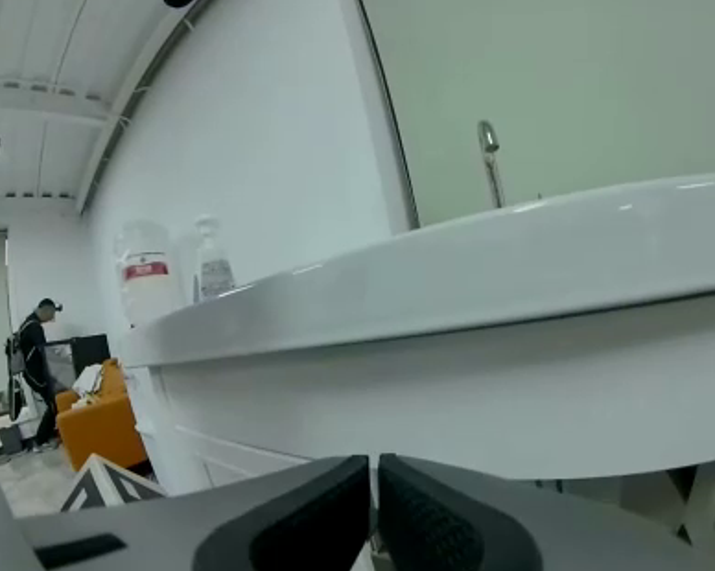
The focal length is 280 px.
In terms of distance to the camera, between the spot at (588,113) and the spot at (465,448) the larger belongs to the spot at (588,113).
The front-to-back separation from the spot at (485,365) back to the spot at (454,137) is 608 millimetres.
The estimated depth of the spot at (470,457) from the camera is 131 millimetres.
Comparing the spot at (363,299) and the spot at (187,417), the smaller distance from the camera belongs to the spot at (363,299).
The distance of the spot at (363,299) from the spot at (470,457) is about 107 millimetres.
The 3D distance between the spot at (588,113) and the spot at (187,417) comes to 1049 millimetres.
